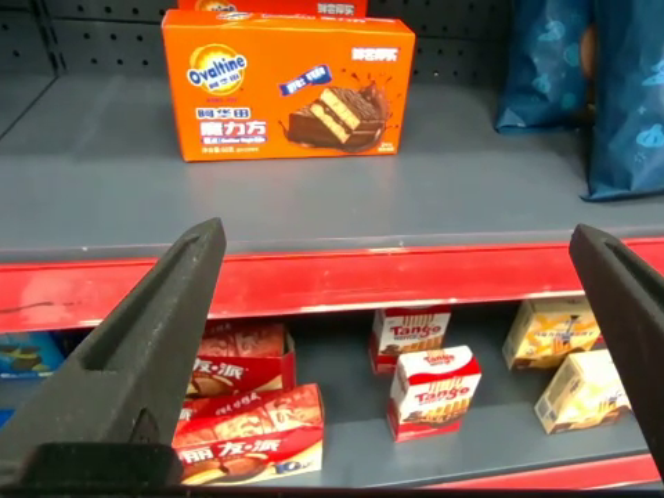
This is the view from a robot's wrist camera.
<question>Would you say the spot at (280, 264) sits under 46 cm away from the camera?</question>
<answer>Yep</answer>
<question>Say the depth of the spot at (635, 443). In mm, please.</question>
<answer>600 mm</answer>
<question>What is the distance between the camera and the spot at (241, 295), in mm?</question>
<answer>290 mm</answer>
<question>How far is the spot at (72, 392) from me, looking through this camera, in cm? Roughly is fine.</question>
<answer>7 cm</answer>
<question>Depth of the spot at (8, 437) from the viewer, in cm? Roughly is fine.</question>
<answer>6 cm</answer>
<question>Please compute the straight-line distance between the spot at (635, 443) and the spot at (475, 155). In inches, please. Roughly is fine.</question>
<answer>20 in</answer>
